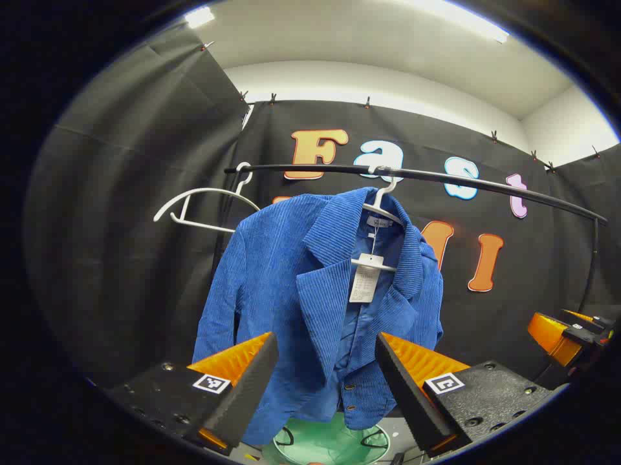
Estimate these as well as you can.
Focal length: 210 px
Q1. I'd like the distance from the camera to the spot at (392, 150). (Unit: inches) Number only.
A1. 29.7

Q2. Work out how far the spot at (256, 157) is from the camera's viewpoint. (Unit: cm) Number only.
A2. 87.0

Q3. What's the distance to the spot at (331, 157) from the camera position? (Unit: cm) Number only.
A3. 81.2

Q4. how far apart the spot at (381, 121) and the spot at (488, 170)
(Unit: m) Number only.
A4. 0.581

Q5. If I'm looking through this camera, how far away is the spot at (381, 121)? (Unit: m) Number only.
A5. 0.809

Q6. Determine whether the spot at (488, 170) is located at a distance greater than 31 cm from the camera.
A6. yes

